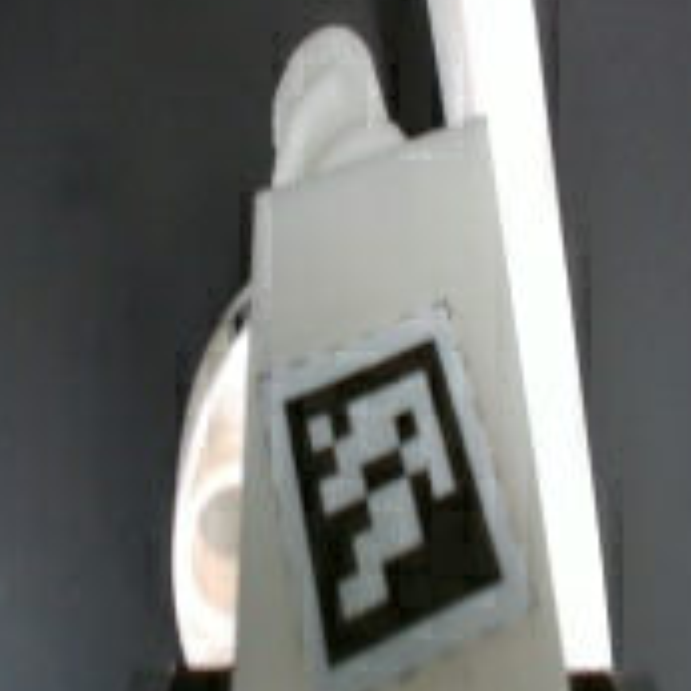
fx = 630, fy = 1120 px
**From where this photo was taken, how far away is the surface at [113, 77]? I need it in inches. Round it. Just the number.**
8

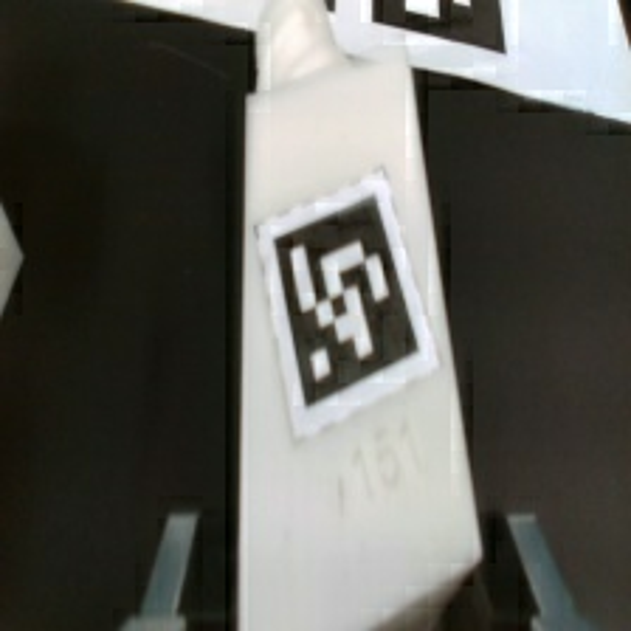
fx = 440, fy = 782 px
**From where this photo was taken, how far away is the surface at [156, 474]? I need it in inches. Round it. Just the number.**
4

